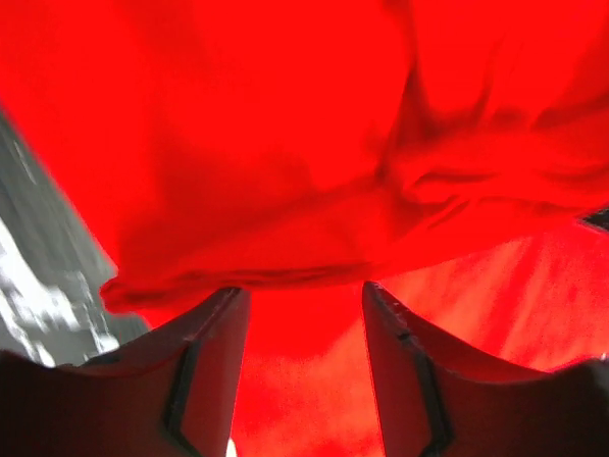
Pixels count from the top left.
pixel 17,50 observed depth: 4 inches
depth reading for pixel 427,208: 7 inches
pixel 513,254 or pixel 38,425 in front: pixel 38,425
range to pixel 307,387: 8 inches
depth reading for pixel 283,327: 7 inches
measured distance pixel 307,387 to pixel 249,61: 6 inches
